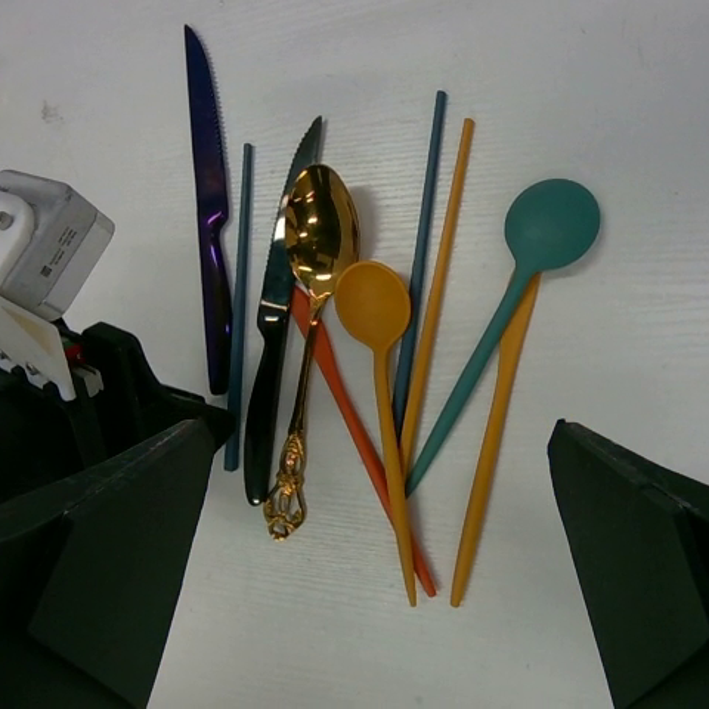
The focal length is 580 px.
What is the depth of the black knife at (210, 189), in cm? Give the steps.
True span ≈ 19.9 cm
Edges: (201, 45), (224, 391)
Span in the image = √((224 - 201)² + (391 - 45)²) = 347 px
Distance from the camera = focal length · true span / span in the image = 580 · 19.9 / 347 = 33.3 cm
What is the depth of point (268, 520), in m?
0.327
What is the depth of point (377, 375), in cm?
29.6
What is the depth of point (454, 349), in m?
0.290
